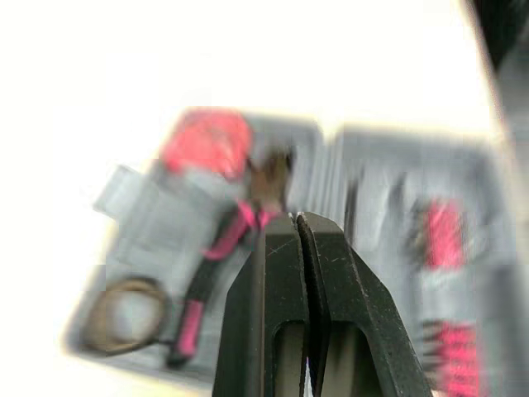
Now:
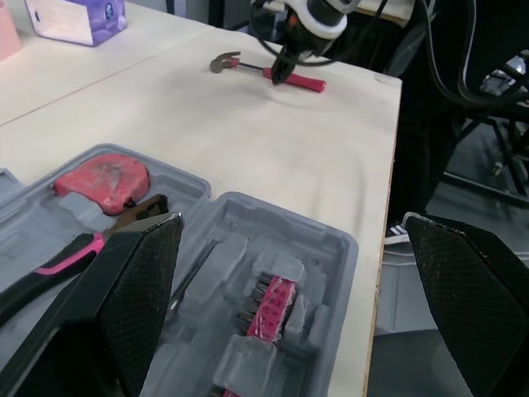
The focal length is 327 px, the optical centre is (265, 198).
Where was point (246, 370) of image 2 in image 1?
[451, 300]
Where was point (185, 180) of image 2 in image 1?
[290, 126]
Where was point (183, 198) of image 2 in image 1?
[296, 146]
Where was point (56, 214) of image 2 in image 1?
[185, 196]
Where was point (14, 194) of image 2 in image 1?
[140, 187]
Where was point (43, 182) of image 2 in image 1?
[155, 166]
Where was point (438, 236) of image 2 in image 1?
on the gripper
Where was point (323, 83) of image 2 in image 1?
out of view
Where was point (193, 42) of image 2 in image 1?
out of view
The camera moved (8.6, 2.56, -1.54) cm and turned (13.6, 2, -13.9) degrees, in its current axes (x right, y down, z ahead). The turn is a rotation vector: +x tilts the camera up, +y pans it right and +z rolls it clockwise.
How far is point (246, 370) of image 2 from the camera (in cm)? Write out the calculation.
In image 1: (451, 300)
Lens distortion: small
With the camera's turn undone = (451, 300) rotated by (-13.6, -2, 13.9) degrees = (416, 438)
Disparity in x = 416 − 246 = 170 px
Pixels from centre = 416 − 265 = 151 px
Depth = (focal length × move right − pixels from centre × move ahead) / disparity = (327 × 8.6 − 151 × (-1.54)) / 170 = (2812.2 − (-232.54)) / 170 = 3044.74 / 170 = 17.9 cm
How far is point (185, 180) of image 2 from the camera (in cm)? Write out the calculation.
In image 1: (290, 126)
Lens distortion: small
With the camera's turn undone = (290, 126) rotated by (-13.6, -2, 13.9) degrees = (285, 211)
Disparity in x = 285 − 185 = 100 px
Pixels from centre = 285 − 265 = 20 px
Depth = (focal length × move right − pixels from centre × move ahead) / disparity = (327 × 8.6 − 20 × (-1.54)) / 100 = (2812.2 − (-30.8)) / 100 = 2843 / 100 = 28.4 cm
